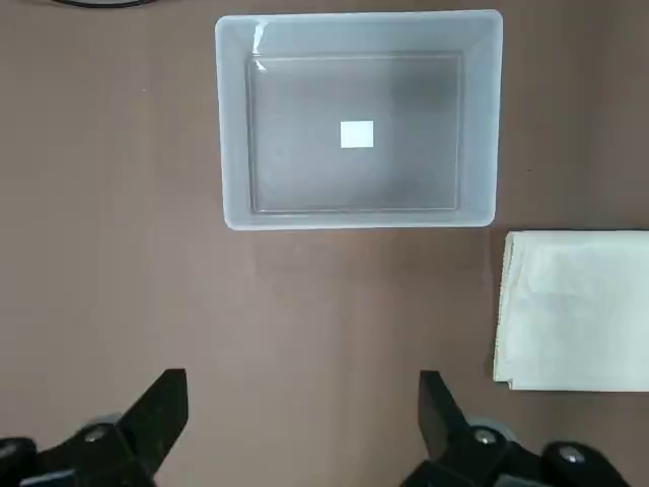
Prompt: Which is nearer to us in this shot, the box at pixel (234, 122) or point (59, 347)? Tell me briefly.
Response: Should be the box at pixel (234, 122).

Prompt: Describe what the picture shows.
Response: A translucent plastic bin and a folded white cloth lie on a brown surface, with two black gripper parts at the bottom edge.

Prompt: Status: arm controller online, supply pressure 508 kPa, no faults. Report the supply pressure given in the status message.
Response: 508 kPa

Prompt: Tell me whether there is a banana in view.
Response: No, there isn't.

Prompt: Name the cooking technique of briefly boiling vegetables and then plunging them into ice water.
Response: Blanching

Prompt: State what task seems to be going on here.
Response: It looks like the setup for moving or folding a cloth, perhaps into the bin, but nothing is being handled yet.

